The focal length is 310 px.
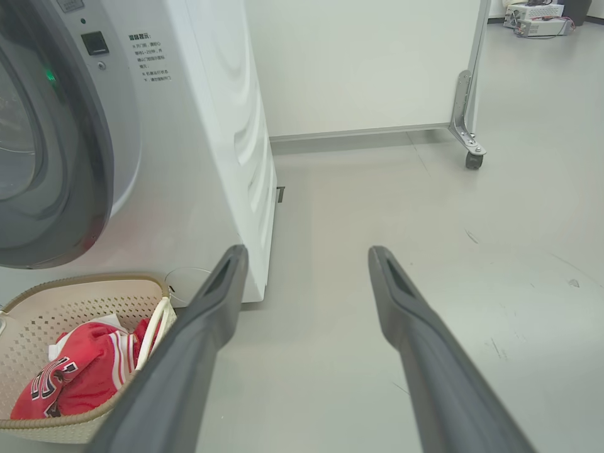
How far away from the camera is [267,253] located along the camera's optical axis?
0.618 meters

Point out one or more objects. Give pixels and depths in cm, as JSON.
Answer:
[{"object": "clothes", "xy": [82, 370], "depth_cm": 35.3}, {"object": "washing machine door", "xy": [82, 188], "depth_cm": 31.7}, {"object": "basket", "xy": [51, 289], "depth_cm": 47.2}]

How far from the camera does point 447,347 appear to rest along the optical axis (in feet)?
0.220

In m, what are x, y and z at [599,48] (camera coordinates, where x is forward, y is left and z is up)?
(1.714, -1.711, 1.022)

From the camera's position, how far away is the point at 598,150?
87.8 centimetres

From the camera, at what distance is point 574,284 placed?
0.545 meters

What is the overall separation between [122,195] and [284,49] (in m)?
0.620

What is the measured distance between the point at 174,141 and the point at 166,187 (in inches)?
2.60

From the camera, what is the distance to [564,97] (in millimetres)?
1204

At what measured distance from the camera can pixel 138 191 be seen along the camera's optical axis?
1.252 feet

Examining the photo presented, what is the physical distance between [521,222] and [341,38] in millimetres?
615

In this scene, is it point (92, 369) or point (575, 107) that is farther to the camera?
point (575, 107)

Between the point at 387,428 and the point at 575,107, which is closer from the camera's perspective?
the point at 387,428

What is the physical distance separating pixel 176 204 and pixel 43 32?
0.215 meters

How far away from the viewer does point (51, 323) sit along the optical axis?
48.9cm

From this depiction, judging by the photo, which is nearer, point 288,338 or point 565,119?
point 288,338

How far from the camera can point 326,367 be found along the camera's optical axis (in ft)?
1.544

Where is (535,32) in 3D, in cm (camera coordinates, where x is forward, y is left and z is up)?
(205.1, -157.7, 131.6)
